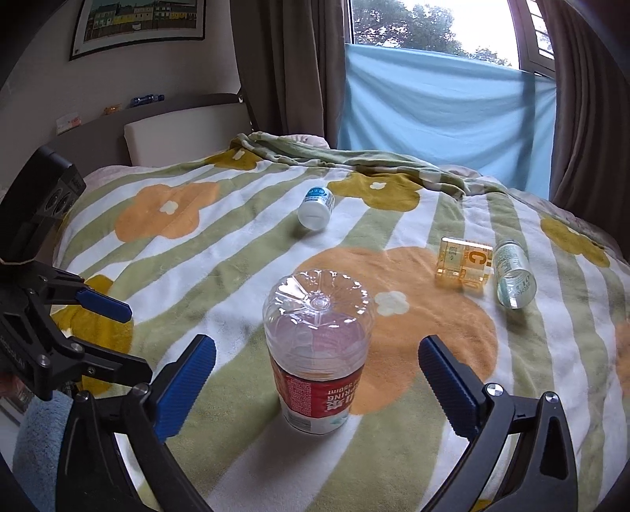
Operator: Which way should I push the white bottle at pixel (316, 207) to get it closer to the amber bottle at pixel (464, 265): right or left, from the camera's view?
Robot: Right.
Operator: Suppose you stand behind the camera facing the same way. Which shoulder, left or right, is the amber bottle at pixel (464, 265) farther from?
Robot: Left.
Operator: If this were one lens of a stereo pair, which would show the larger disparity between left and right images: the white bottle at pixel (316, 207) or the amber bottle at pixel (464, 265)?
Robot: The amber bottle.
